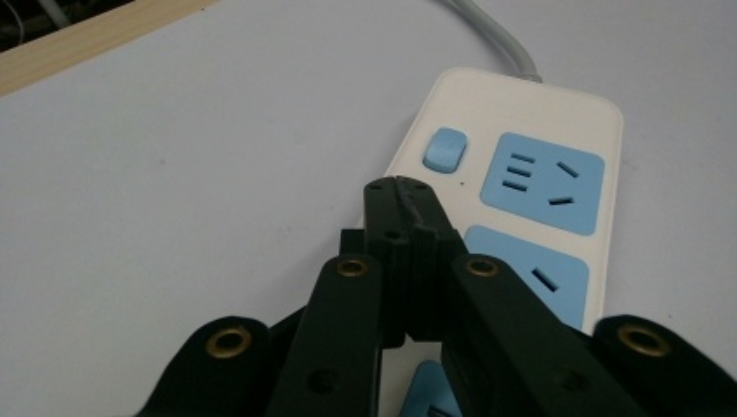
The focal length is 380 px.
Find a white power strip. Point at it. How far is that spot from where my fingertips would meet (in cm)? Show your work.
Where the fingertips would meet: pixel (402, 215), depth ≈ 11.2 cm
White power strip: pixel (513, 143), depth ≈ 13.2 cm
Ahead = object depth - fingertip depth = 13.2 - 11.2 = 2.0 cm
Right of the fingertips ≈ 4.1 cm
Down from the fingertips ≈ -2.5 cm
Distance = √(ahead² + right² + down²) = √(2.0² + 4.1² + (-2.5)²) = 5.2 cm
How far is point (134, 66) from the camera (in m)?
0.22
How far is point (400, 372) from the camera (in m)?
0.09
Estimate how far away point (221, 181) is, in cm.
16.6
